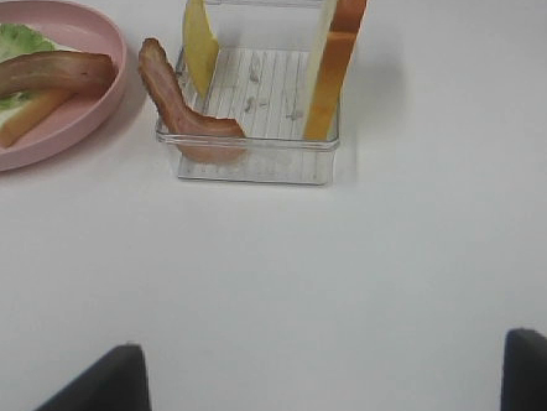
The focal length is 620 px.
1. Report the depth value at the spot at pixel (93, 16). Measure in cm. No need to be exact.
about 58 cm
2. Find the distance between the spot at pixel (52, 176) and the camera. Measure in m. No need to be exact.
about 0.49 m
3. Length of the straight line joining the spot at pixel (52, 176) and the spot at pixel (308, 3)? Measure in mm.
about 262 mm
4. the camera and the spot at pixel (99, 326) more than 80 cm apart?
no
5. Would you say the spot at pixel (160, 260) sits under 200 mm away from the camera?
no
